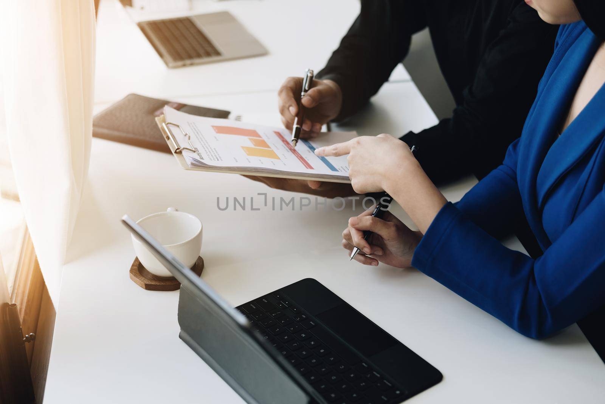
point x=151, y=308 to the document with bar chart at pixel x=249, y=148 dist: 1 ft
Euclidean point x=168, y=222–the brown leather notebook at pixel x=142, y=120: 1 ft
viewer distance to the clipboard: 4 ft
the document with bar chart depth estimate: 4 ft
